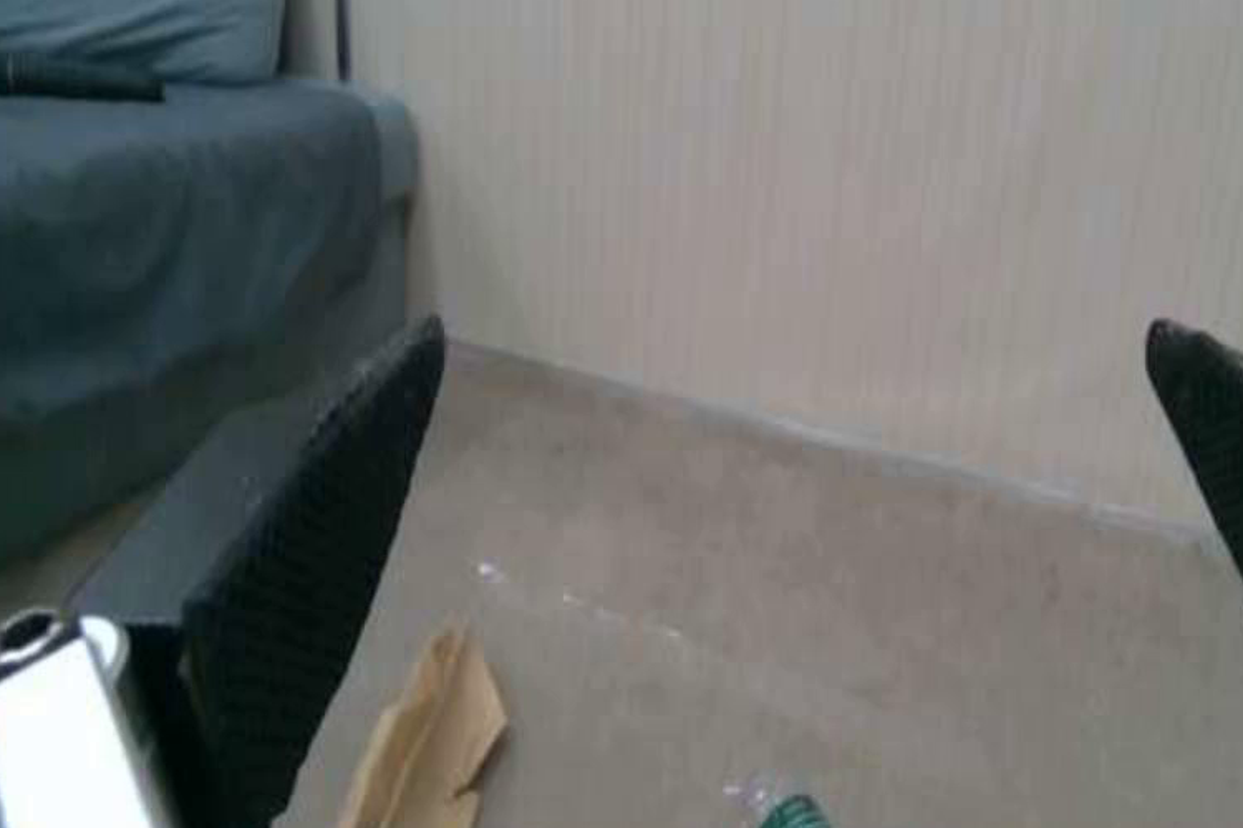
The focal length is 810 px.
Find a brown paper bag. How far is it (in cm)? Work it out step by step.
Position in the image: (418, 770)
Edge pixels: (366, 749), (479, 787)
Span in the image = √((479 - 366)² + (787 - 749)²) = 119 px
Actual span ≈ 8.4 cm
Depth = focal length · actual span / span in the image = 810 · 8.4 / 119 = 57.2 cm
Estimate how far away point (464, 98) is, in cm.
118.2
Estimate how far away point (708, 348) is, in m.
1.15
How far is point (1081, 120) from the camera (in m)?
0.94
